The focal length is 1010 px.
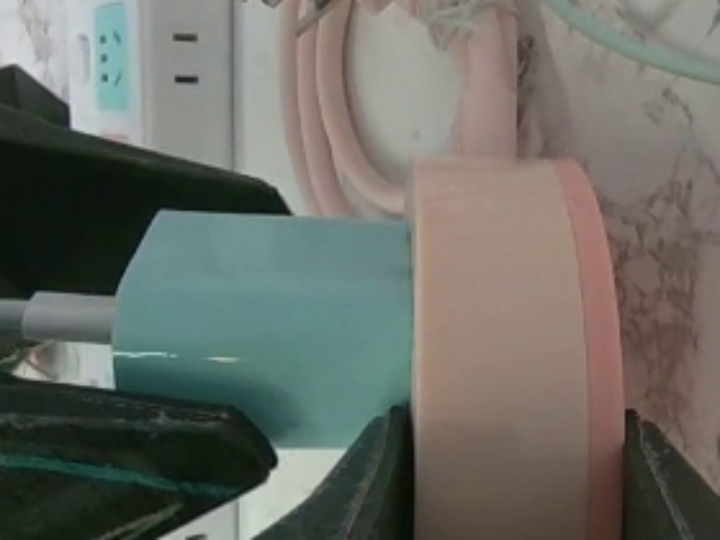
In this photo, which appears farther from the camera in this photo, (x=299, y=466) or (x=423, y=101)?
(x=299, y=466)

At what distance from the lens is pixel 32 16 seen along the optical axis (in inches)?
21.45

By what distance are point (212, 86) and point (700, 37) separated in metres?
0.20

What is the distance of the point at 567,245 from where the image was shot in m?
0.14

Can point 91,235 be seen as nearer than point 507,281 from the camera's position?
No

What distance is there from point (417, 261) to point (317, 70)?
151mm

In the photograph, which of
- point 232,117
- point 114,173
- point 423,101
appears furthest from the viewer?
point 232,117

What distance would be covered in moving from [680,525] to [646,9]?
0.389 feet

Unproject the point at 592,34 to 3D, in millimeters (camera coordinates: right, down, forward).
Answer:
(45, -46, 193)

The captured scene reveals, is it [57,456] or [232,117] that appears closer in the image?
[57,456]

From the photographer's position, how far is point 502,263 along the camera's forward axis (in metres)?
0.14

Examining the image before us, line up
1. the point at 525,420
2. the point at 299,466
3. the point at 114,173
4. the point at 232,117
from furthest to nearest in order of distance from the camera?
the point at 232,117, the point at 299,466, the point at 114,173, the point at 525,420

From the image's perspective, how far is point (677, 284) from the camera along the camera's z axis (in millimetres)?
183

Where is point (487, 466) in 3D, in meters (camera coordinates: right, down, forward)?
(0.017, 0.025, 0.129)

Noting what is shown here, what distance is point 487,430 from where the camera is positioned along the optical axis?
0.13m

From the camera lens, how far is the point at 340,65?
0.28 metres

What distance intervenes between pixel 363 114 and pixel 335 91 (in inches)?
0.39

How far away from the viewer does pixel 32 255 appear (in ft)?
0.65

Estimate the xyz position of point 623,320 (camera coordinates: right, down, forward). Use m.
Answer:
(0.053, 0.010, 0.196)

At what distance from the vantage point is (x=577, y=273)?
136 mm

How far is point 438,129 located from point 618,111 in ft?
0.20

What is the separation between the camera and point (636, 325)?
19.3 centimetres

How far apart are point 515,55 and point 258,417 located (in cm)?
10.3
